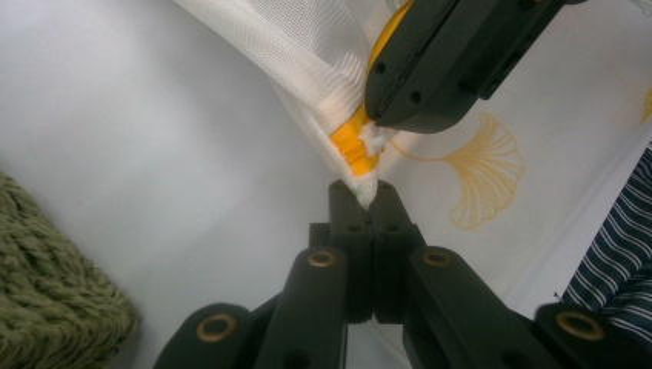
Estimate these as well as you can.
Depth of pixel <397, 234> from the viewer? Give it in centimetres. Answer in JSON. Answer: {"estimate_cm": 6.7}
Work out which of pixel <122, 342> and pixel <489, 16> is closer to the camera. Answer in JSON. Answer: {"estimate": "pixel <489, 16>"}
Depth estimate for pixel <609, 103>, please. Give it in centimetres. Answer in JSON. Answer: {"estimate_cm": 17.5}
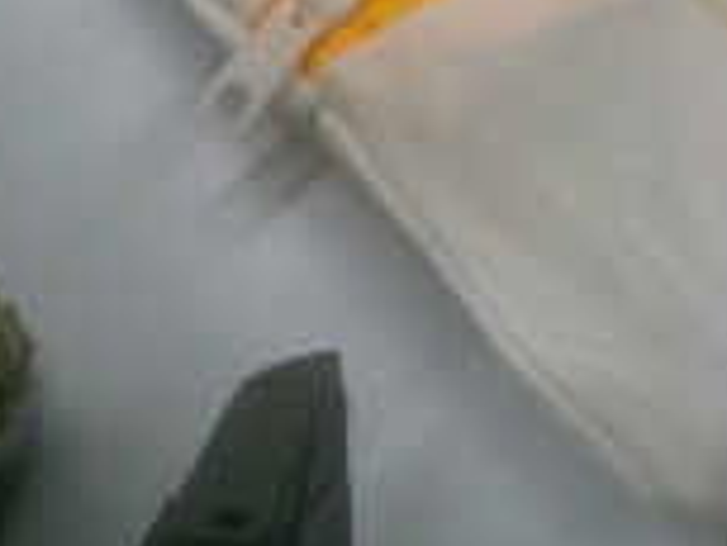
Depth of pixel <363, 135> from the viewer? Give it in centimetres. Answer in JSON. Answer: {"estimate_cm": 12.7}
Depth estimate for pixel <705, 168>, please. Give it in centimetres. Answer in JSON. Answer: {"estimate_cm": 14.5}
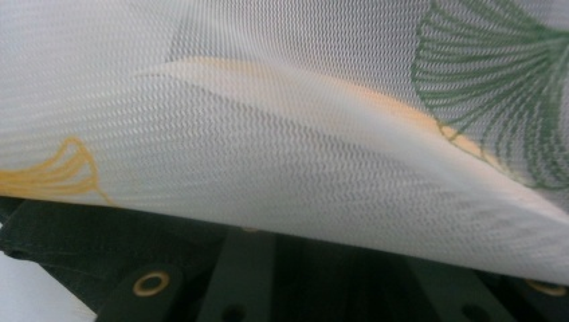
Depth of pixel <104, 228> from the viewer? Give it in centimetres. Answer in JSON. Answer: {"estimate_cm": 8.5}
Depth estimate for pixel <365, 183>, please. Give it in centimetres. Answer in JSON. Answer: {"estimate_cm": 6.0}
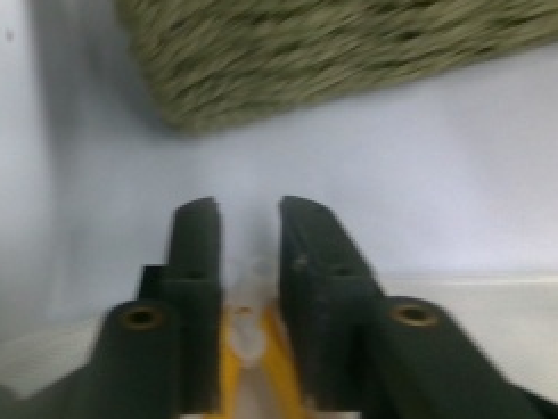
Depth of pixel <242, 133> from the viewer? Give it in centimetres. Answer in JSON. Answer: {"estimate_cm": 13.6}
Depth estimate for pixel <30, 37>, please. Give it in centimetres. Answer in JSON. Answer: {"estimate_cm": 14.4}
